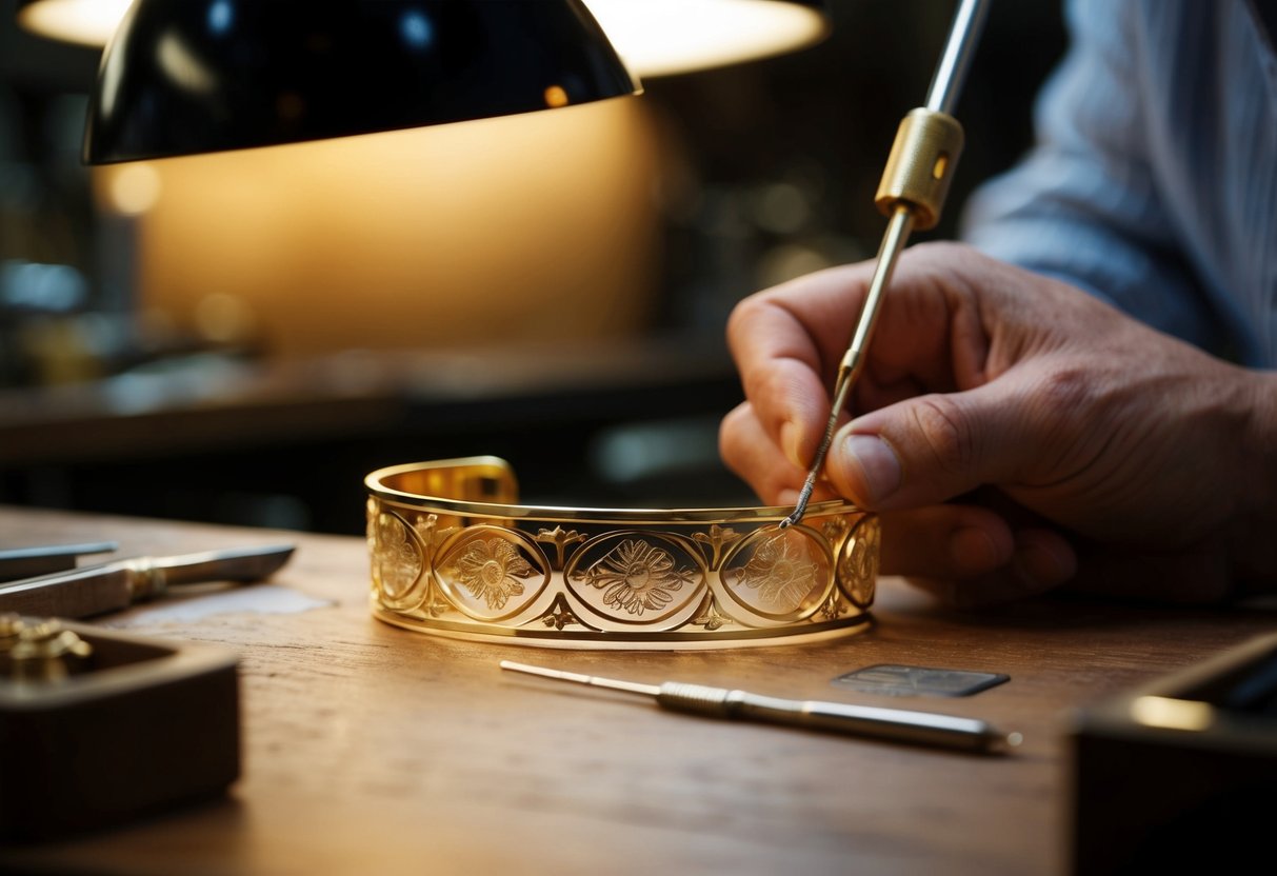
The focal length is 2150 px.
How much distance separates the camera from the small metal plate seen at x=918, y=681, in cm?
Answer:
approx. 27.9 centimetres
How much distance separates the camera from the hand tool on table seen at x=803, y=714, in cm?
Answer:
approx. 25.9 centimetres
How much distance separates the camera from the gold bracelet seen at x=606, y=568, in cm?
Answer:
approx. 29.8 centimetres
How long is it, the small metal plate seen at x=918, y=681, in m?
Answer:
approx. 0.023 metres
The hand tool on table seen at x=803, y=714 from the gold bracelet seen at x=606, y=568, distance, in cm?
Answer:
approx. 4.9 centimetres
